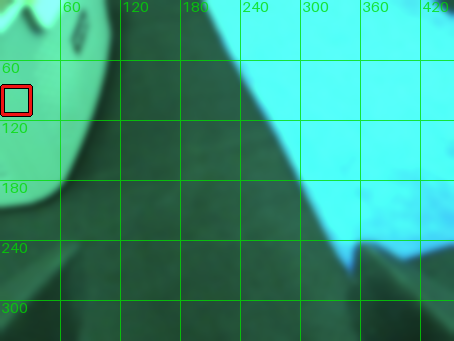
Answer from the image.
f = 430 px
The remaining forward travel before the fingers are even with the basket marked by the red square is 24.3 centimetres.
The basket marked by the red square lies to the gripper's left.
